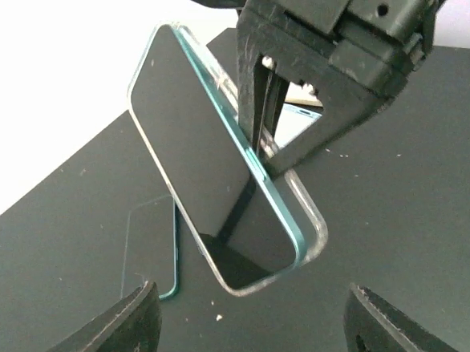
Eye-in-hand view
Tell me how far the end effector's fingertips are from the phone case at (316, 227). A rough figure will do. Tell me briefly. The phone case at (316, 227) sits 7 centimeters from the gripper's fingertips.
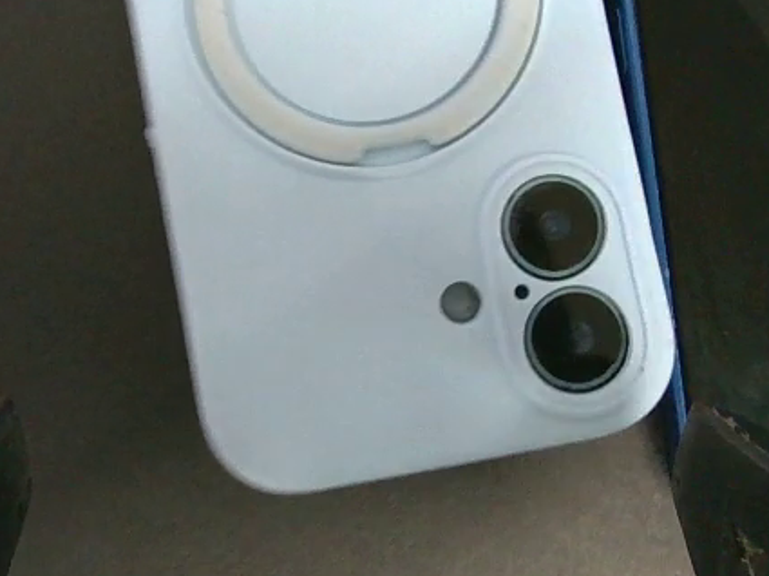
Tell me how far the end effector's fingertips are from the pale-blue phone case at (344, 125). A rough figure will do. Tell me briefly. The pale-blue phone case at (344, 125) sits 5 centimeters from the gripper's fingertips.
